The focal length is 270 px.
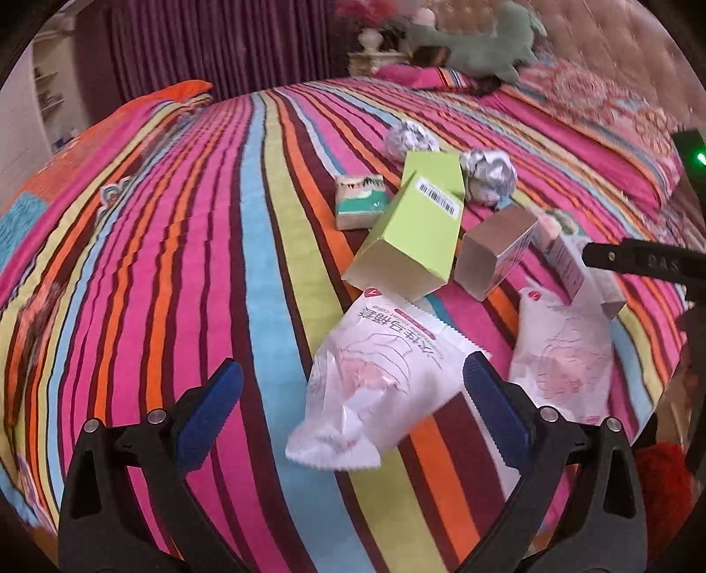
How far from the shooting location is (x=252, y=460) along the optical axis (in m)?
0.12

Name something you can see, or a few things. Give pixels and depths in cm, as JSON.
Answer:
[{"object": "striped bedspread", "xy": [176, 264], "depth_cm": 22.6}, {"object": "white wrapper", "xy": [375, 378], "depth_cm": 10.4}]

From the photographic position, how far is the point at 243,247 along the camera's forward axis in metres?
0.23

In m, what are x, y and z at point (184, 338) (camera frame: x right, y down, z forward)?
(-0.127, 0.039, 0.173)

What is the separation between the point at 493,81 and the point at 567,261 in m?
0.93

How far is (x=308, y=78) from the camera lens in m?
2.00

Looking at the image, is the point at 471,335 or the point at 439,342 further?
the point at 471,335

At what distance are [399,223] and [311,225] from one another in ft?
0.40

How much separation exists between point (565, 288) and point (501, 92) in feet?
2.69

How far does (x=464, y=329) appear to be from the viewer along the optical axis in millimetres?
171

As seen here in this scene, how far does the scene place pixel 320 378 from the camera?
119mm

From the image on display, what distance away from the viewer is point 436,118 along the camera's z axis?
492mm

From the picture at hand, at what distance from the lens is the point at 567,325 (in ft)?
0.42

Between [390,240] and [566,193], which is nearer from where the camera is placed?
[390,240]

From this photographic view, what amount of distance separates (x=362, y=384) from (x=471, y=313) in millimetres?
114

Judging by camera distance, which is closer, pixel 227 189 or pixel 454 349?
pixel 454 349

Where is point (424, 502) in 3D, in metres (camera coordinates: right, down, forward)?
(0.038, 0.115, 0.106)

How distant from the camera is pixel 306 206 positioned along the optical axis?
0.27m
